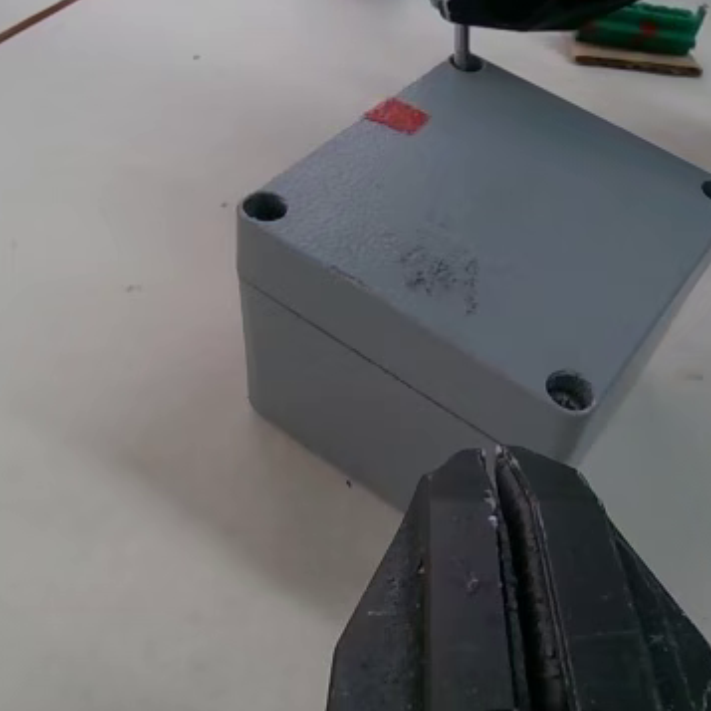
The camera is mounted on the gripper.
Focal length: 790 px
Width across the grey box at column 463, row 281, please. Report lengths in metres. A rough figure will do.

Approximately 0.07m

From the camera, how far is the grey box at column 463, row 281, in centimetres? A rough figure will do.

Approximately 13cm

